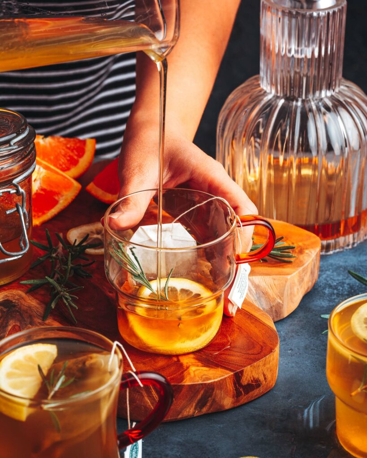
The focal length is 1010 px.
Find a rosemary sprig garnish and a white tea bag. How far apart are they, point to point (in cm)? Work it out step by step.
Rosemary sprig garnish: at (61, 271), depth: about 76.4 cm
White tea bag: at (168, 242), depth: about 70.4 cm
Offset across the image: about 8.4 cm
Depth offset = 76.4 - 70.4 = 6.0 cm
Distance = sqrt(offset across the image^2 + depth offset^2) = sqrt(8.4^2 + 6.0^2) = 10.3 cm
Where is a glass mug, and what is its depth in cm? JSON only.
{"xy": [178, 265], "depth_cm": 66.0}
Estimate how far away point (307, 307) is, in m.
0.765
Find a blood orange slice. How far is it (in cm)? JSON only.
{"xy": [51, 192], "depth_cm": 85.5}
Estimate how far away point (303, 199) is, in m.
0.857
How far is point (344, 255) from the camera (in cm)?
84.3
